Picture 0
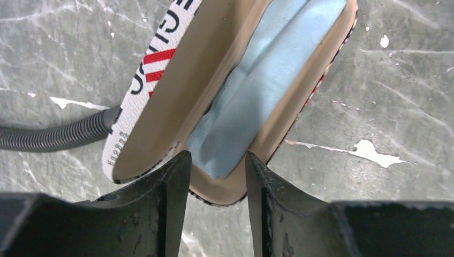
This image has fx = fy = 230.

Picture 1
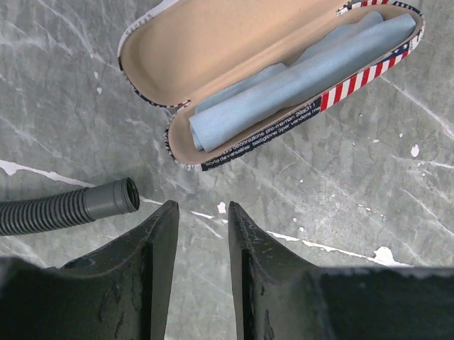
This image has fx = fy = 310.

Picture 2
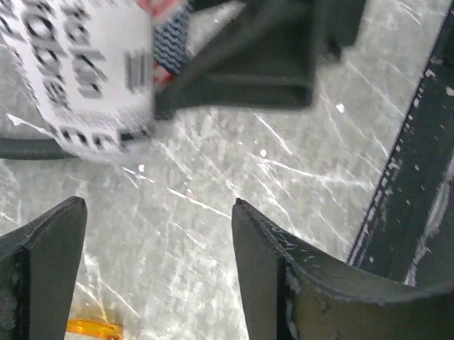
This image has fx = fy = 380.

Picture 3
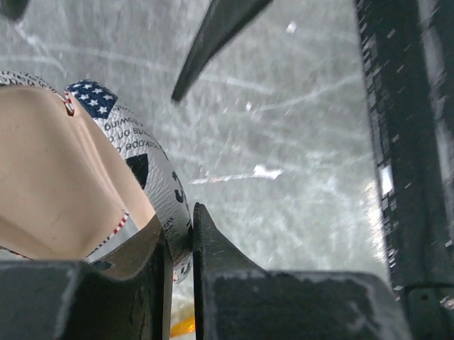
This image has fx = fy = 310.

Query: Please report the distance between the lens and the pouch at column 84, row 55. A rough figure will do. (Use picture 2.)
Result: 139 mm
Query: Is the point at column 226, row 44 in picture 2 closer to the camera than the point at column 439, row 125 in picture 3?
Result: yes
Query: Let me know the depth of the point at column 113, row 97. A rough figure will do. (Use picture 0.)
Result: 222 mm
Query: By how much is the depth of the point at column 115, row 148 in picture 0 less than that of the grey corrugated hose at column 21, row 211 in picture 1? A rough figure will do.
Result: 100 mm
